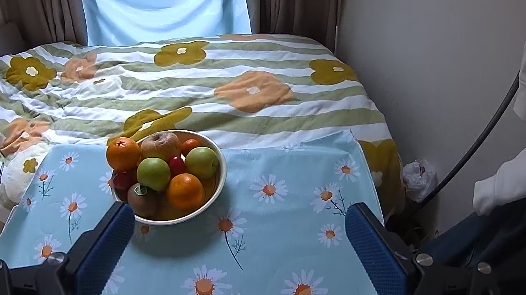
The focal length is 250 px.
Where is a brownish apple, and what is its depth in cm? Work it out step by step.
Location: (159, 144)
Edges: (139, 148), (181, 145)
Span in the image = √((181 − 139)² + (148 − 145)²) = 42 px
True span ≈ 7.2 cm
Depth = focal length × true span ÷ span in the image = 250 × 7.2 ÷ 42 = 42.9 cm
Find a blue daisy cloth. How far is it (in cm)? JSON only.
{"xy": [277, 263], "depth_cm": 32.1}
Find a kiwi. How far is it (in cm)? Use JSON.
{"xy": [143, 199], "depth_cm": 35.4}
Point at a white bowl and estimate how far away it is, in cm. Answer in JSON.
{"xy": [219, 178], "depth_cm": 40.5}
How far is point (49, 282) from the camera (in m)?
0.051
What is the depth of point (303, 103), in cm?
87.3
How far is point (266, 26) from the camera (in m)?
1.493
